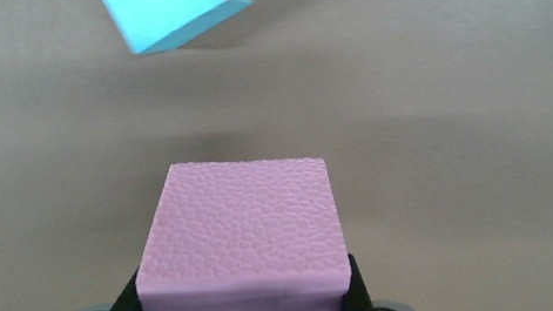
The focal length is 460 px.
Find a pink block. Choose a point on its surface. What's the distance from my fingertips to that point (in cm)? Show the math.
Where the fingertips would meet: pixel (249, 272), depth ≈ 16.4 cm
Pink block: pixel (244, 275), depth ≈ 12.2 cm
Forward = object depth - fingertip depth = 12.2 - 16.4 = -4.2 cm
Right of the fingertips ≈ 0.1 cm
Down from the fingertips ≈ -1.5 cm
Total distance = sqrt(forward^2 + right^2 + down^2) = sqrt((-4.2)^2 + 0.1^2 + (-1.5)^2) = 4.5 cm
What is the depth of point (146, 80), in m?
0.297
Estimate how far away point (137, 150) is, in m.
0.306
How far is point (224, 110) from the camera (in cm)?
29.5
